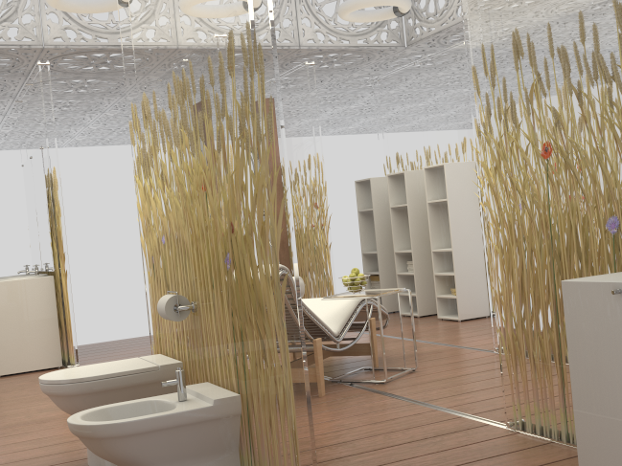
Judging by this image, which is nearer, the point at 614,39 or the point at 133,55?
the point at 614,39

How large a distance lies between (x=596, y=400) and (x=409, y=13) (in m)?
6.75

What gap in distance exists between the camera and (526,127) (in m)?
3.50

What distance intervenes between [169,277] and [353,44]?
5.32 metres

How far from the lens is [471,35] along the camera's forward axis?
378 cm

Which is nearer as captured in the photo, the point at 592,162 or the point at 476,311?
the point at 592,162

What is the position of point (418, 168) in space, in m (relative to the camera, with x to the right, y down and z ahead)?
(1.12, -0.67, 8.88)

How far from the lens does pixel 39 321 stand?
7231mm

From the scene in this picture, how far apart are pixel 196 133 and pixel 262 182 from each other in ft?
2.28

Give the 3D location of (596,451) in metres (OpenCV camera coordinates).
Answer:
(0.93, 0.71, 2.78)

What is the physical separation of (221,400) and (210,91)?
1.17m

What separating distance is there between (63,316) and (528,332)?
4.61 meters

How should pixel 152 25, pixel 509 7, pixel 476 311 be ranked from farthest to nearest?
1. pixel 476 311
2. pixel 152 25
3. pixel 509 7

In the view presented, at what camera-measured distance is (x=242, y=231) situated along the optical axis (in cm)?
305

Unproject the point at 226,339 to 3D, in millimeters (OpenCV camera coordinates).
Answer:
(-330, 416, 3323)

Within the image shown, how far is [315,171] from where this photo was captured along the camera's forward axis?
8.23 metres

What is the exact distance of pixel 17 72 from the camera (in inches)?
328

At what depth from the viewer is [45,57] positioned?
25.6 ft

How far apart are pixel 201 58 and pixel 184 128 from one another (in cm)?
38

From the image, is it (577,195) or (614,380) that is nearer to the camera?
(614,380)

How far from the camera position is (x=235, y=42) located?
9.69ft

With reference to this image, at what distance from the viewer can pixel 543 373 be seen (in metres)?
3.54

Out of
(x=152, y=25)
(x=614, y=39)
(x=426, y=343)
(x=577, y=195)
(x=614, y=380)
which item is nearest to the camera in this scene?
(x=614, y=380)
